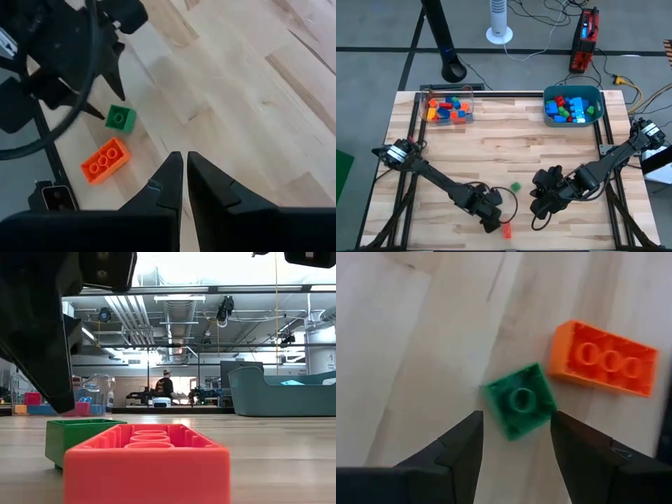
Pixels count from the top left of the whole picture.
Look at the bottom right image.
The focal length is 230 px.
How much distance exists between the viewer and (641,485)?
4.9cm

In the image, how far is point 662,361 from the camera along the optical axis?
178 mm

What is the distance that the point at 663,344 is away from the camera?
179mm

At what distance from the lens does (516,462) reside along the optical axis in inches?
5.52

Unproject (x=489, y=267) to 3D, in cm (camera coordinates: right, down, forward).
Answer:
(-0.9, -6.8, 13.9)

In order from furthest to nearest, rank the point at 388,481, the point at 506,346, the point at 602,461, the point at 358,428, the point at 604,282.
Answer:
the point at 604,282, the point at 506,346, the point at 358,428, the point at 602,461, the point at 388,481

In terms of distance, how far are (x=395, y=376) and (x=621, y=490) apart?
0.11 meters

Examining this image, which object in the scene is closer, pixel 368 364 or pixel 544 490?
pixel 368 364

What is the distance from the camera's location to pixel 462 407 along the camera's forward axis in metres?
0.13

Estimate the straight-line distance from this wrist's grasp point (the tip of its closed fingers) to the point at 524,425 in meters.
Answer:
0.01

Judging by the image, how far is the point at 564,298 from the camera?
0.504 ft

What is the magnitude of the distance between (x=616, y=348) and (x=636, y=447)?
0.08 m

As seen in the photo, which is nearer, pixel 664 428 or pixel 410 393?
pixel 410 393

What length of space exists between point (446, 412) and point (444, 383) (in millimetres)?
16

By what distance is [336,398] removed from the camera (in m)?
0.11

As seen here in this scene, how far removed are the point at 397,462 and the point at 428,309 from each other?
8.6 centimetres

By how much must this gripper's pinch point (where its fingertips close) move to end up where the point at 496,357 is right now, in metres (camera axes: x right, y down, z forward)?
(-0.012, -0.032, 0.028)

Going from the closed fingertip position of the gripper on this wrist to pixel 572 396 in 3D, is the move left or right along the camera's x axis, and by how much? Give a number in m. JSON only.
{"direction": "right", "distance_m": 0.039}

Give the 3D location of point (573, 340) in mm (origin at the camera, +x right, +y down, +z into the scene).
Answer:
(40, -22, 133)

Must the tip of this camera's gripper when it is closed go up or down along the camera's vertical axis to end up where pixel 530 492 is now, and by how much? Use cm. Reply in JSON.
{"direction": "down", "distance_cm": 5.2}

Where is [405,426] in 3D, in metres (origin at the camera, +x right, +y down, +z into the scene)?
(-0.054, 0.027, 0.122)

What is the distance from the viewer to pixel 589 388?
15.7 centimetres

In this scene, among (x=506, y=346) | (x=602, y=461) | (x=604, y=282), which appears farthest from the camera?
(x=604, y=282)

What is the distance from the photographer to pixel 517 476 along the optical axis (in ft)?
0.46

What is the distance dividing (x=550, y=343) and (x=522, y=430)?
6.1 centimetres

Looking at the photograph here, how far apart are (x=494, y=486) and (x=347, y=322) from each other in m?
0.12
